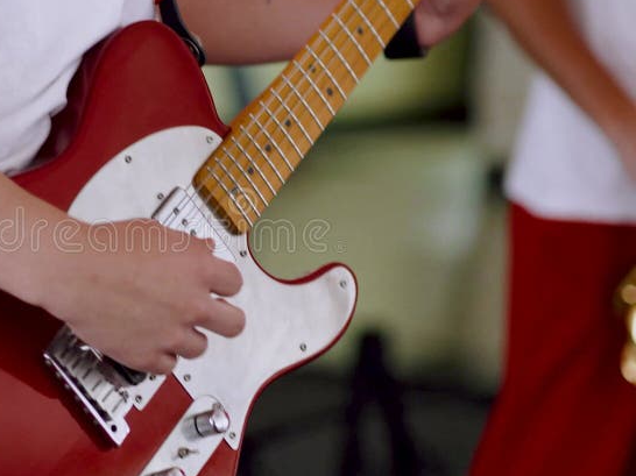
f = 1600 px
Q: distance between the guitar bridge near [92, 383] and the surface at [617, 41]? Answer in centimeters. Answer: 75.8 centimeters
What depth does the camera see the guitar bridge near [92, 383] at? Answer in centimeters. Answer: 105.0 centimeters
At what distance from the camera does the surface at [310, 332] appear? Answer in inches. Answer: 47.2 inches
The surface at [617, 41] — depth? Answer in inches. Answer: 61.3 inches
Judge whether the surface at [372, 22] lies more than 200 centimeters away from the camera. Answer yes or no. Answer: no
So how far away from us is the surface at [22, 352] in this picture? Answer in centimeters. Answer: 103.2 centimeters
